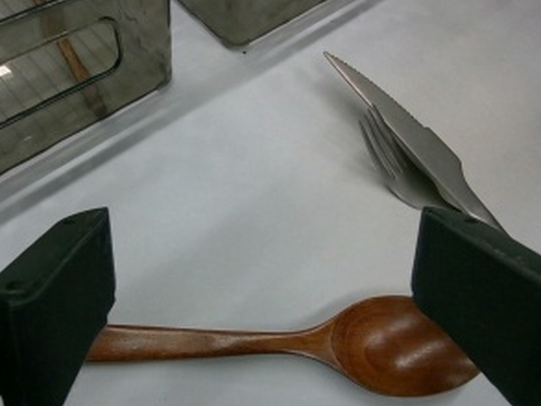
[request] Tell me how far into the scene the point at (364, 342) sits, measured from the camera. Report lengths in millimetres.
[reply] 176
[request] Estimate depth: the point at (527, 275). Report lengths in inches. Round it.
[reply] 3
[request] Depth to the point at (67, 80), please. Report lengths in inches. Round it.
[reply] 9
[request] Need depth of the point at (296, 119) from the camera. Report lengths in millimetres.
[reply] 237
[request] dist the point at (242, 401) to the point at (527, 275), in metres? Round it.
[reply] 0.13
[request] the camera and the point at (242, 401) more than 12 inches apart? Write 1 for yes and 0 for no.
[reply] 0
